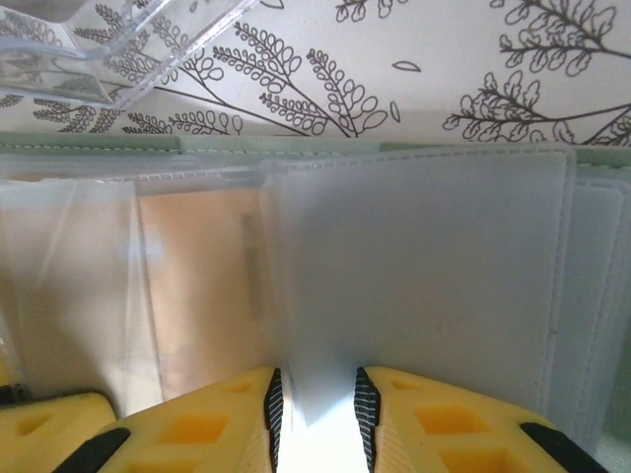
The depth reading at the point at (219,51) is 78 millimeters.
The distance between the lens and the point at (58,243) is 90 millimeters.
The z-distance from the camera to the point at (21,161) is 95 millimeters.
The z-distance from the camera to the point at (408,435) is 61 millimeters.
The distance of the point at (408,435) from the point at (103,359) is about 81 millimeters.
